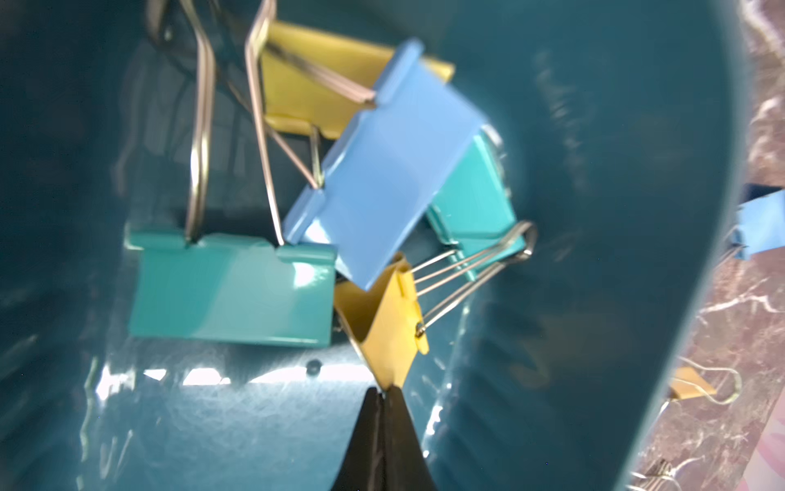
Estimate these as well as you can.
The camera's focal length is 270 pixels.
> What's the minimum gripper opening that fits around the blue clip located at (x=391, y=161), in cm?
2.9 centimeters
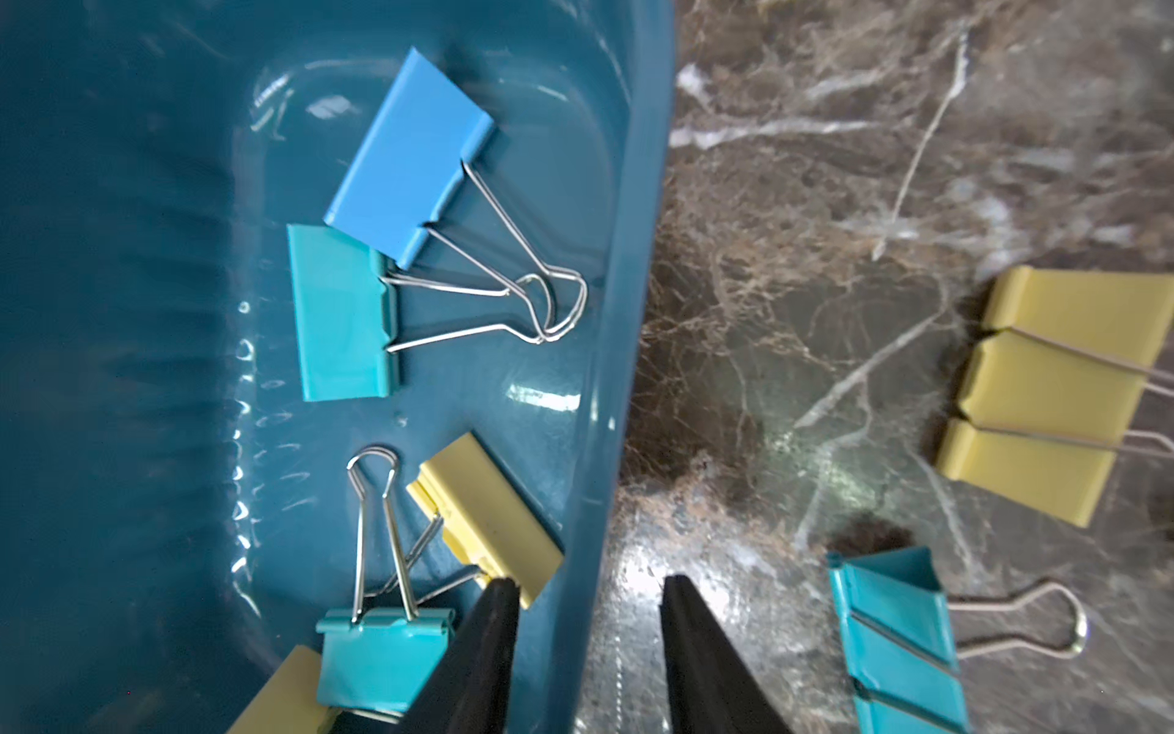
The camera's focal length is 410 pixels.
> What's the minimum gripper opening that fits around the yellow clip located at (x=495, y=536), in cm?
2.7 centimeters
